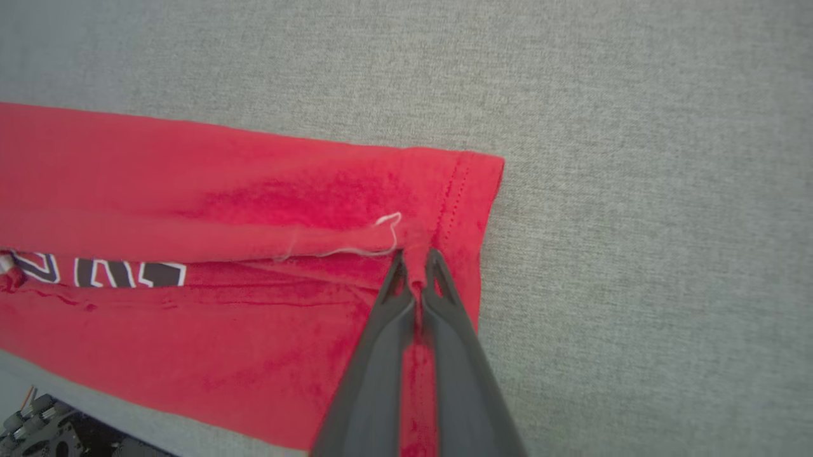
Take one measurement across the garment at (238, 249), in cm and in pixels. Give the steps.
True size ≈ 14.1 cm
Opposite edges: (219, 425), (251, 132)
Size in pixels = √((251 − 219)² + (425 − 132)²) = 295 px
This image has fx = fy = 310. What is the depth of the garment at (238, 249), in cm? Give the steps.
Distance = focal length × true size / size in pixels = 310 × 14.1 / 295 = 14.8 cm
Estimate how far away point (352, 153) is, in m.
0.139
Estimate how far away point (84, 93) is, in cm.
19.0
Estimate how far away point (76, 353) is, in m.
0.158
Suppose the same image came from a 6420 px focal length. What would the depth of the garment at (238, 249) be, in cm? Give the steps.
Distance = focal length × true size / size in pixels = 6420 × 14.1 / 295 = 306.9 cm
